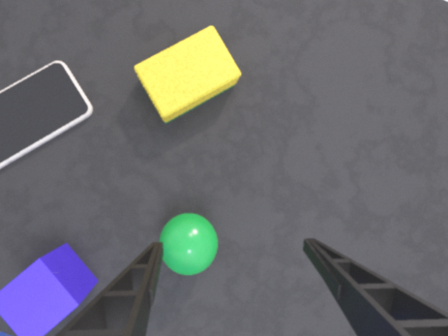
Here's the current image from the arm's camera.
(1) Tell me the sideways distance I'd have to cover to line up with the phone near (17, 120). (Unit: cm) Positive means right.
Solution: -20.4
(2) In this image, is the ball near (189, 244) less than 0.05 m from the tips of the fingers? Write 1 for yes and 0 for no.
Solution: 0
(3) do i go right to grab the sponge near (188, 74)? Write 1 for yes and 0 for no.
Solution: 0
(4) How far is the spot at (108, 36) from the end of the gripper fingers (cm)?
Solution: 26.7
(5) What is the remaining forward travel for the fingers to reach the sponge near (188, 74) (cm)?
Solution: 15.1
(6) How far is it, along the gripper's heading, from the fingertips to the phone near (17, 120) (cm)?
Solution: 15.3
